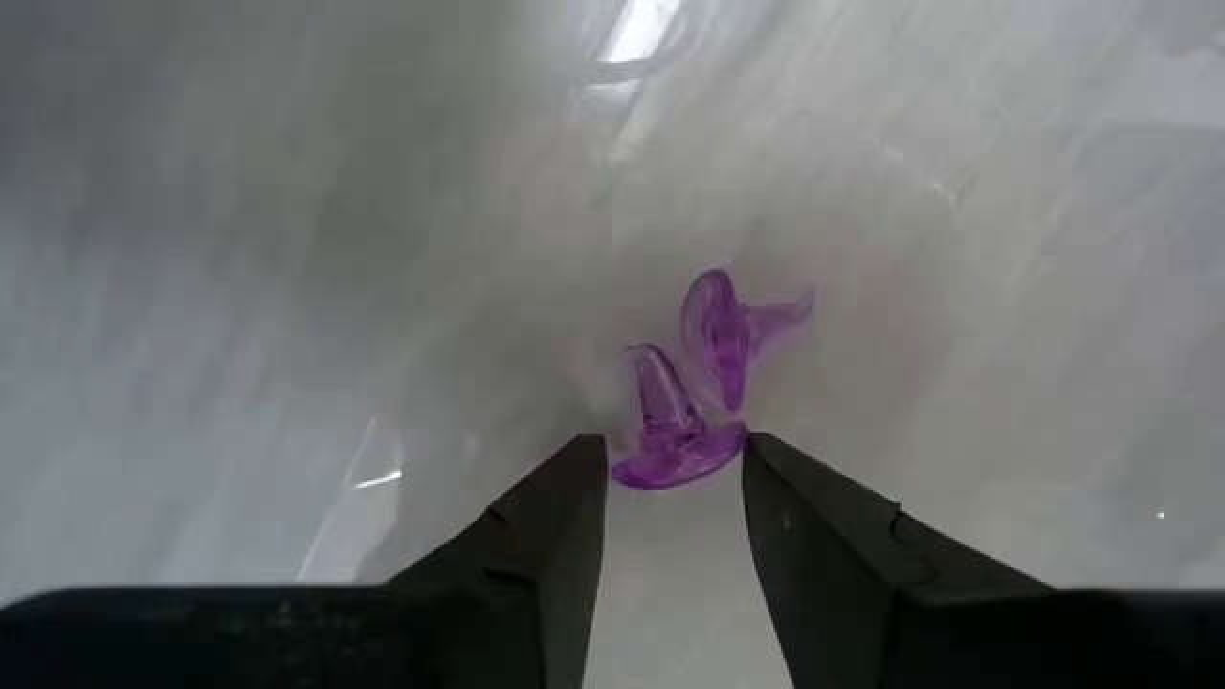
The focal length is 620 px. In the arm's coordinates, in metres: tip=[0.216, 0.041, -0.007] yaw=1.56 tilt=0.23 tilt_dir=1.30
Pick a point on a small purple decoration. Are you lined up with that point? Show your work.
Small purple decoration: at (686, 448)
Spot straight below the gripper: (667, 446)
Gap right in the image: about 0.004 m
Gap up in the image: about -0.001 m
Image right, in the arm's axes = (cos(yaw), sin(yaw)) = (cos(1.56), sin(1.56)) = (0.011, 1.000)
Image up, in the arm's axes = (-sin(yaw), cos(yaw)) = (-1.000, 0.011)
Move = gap right * image right + gap up * image up = 0.004 * (0.011, 1.000) + (-0.001) * (-1.000, 0.011) = (0.001, 0.004) m
New position = tip + move = (0.216, 0.041) + (0.001, 0.004) = (0.217, 0.045) m
Distance to move = sqrt(0.001^2 + 0.004^2) = 0.004 m
Lined up (within 0.02 m)? 0.004 < 0.02, so yes
